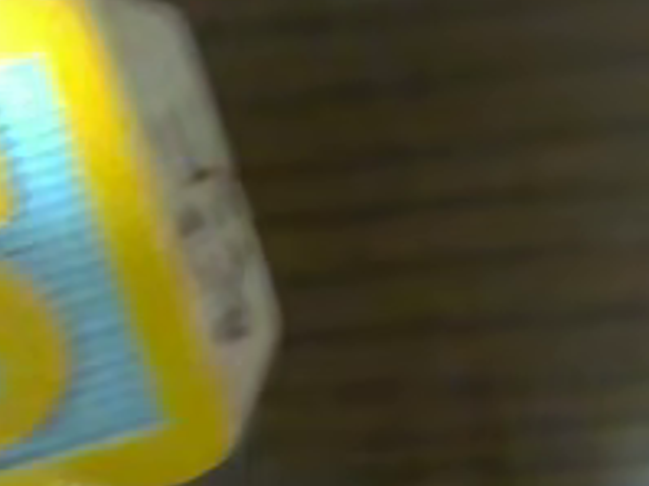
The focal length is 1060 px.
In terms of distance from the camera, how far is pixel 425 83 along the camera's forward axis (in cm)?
8.9

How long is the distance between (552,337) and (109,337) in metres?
0.044

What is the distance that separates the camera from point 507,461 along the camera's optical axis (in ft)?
0.308

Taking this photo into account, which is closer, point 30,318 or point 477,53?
point 30,318

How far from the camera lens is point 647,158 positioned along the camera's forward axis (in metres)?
0.089

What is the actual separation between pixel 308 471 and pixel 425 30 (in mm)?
40

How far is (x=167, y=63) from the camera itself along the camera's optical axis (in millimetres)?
77

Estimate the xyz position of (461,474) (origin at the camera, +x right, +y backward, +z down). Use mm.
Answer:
(13, -94, 21)

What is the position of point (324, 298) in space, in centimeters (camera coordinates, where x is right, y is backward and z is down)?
(0.0, -9.3, 0.5)

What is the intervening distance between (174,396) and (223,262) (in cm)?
1.4

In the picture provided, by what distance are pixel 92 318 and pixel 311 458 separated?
0.123 ft

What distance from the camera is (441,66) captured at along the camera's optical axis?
8.9 cm

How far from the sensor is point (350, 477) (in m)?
0.095

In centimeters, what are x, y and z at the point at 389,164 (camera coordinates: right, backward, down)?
(0.6, -9.0, -0.7)

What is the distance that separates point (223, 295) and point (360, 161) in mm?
24

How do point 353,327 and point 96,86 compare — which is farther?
point 353,327

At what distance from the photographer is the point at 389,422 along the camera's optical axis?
94 mm

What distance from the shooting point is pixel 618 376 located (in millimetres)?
92

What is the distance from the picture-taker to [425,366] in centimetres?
9.3
